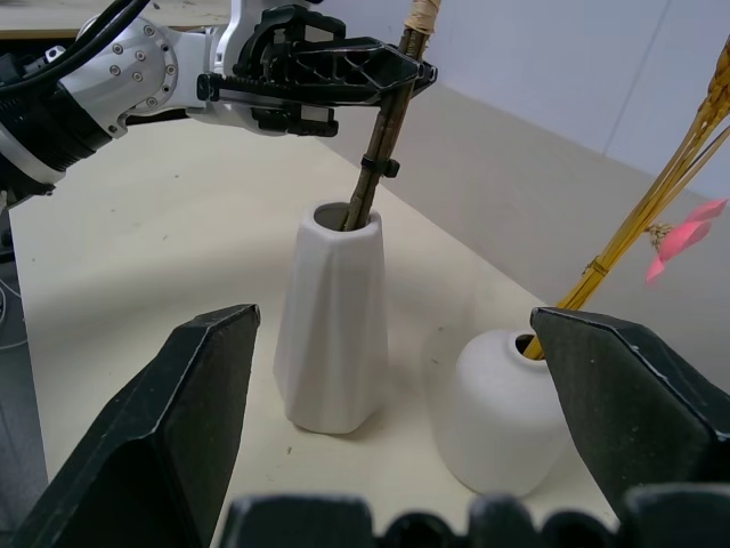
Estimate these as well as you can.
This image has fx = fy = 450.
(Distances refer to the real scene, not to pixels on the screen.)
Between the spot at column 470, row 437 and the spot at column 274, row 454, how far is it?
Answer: 5 inches
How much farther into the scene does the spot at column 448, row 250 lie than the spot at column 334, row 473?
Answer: 8 inches
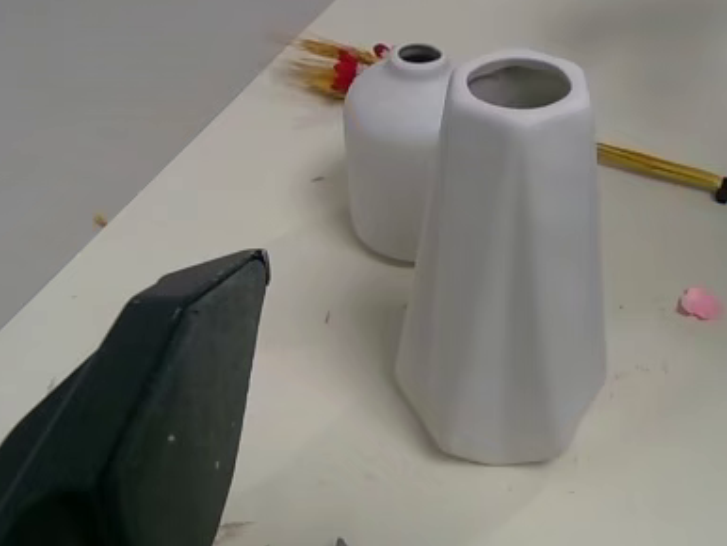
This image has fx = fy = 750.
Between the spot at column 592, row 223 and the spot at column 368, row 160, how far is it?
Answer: 5 inches
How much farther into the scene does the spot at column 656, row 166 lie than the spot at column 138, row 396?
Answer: 12 inches
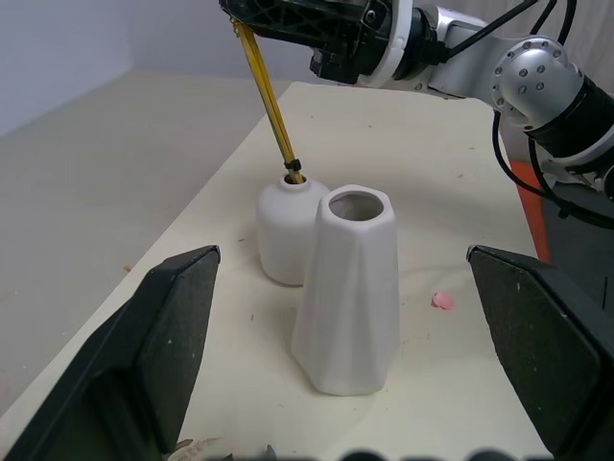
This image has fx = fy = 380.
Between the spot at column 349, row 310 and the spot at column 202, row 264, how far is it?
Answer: 6 inches
